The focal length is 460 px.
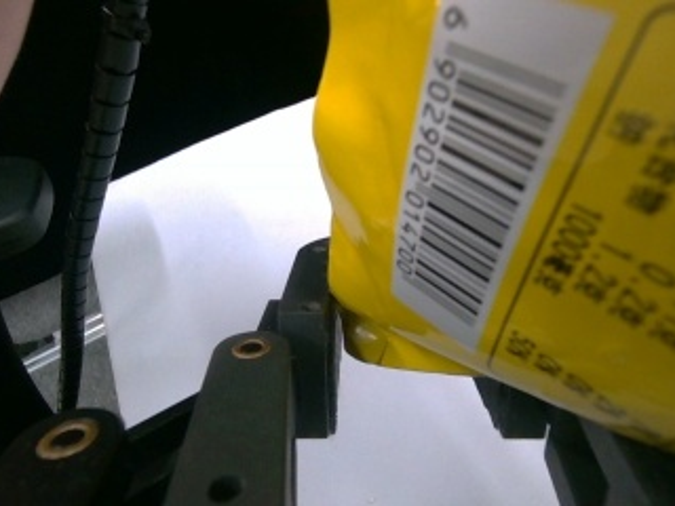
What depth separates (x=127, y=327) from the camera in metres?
0.28

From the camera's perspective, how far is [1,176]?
0.26 m

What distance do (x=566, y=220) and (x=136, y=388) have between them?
249 mm

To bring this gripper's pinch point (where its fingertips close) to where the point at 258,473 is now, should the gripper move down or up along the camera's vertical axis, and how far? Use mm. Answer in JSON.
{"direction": "down", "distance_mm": 19}

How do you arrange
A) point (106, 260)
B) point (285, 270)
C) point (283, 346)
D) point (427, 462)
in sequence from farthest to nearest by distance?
point (106, 260), point (285, 270), point (427, 462), point (283, 346)

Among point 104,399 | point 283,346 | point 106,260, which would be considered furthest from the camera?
point 104,399

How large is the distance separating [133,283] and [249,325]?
95 millimetres

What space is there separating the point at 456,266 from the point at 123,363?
24.7cm

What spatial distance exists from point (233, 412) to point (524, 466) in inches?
6.24

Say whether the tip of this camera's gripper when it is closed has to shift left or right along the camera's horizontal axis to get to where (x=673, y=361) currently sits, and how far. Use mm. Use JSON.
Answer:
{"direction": "right", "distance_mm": 21}

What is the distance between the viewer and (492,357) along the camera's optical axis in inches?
2.51

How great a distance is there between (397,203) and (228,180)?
31.0 cm

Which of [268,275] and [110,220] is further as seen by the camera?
[110,220]

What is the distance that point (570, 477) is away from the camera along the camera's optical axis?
0.07 meters

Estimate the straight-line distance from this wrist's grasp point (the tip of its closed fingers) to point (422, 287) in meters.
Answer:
0.04

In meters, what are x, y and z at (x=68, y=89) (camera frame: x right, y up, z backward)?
(-0.473, 0.289, -0.833)

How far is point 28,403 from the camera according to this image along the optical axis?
33.0 centimetres

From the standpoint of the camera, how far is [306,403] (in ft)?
0.27

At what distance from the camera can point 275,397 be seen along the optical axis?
0.06m

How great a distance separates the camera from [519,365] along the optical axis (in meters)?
0.06

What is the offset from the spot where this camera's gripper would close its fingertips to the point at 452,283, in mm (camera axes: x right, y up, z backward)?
(1, 2, 49)

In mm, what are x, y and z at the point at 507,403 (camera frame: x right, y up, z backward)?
(33, -29, -86)

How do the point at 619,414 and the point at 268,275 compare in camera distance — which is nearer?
the point at 619,414

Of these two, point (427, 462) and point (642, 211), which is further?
point (427, 462)

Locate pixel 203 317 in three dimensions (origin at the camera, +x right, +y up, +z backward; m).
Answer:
(-0.077, -0.037, -0.269)

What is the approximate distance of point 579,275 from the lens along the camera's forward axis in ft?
0.16

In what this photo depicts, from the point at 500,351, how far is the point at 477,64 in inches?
1.47
